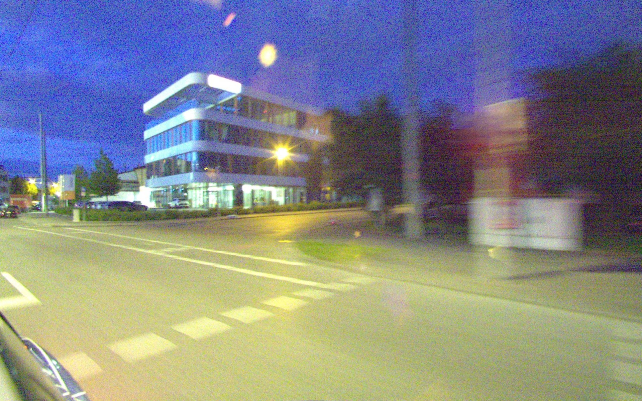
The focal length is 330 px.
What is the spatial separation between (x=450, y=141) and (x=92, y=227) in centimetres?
2883

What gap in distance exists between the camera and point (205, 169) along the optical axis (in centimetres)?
3826

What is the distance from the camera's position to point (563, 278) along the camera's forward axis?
22.5ft

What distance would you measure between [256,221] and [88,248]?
16.1 meters

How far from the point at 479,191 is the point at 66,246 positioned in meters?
21.3

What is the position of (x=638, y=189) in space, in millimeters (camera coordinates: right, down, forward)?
(9686, -284, 10029)

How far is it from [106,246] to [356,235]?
12.6m

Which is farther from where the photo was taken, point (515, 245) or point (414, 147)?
point (414, 147)

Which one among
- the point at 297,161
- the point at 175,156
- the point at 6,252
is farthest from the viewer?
the point at 297,161

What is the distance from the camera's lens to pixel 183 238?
64.4ft

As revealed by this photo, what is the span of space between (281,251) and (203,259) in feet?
9.69

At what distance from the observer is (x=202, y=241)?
17.7 meters

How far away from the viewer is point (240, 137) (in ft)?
137

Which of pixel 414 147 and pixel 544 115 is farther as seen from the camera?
pixel 414 147

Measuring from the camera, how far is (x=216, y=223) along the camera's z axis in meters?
29.1

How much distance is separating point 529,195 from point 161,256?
1591 centimetres

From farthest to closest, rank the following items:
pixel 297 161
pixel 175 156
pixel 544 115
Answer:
pixel 297 161 > pixel 175 156 > pixel 544 115

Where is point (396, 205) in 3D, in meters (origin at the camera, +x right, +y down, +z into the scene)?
(3.76, 0.25, 15.60)

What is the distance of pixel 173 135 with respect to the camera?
42.0 meters

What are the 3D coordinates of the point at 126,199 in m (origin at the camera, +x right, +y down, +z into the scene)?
(-44.07, 0.02, 77.41)

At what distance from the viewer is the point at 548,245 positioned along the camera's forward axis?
9.31 m

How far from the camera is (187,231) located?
971 inches

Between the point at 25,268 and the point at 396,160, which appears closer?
the point at 25,268
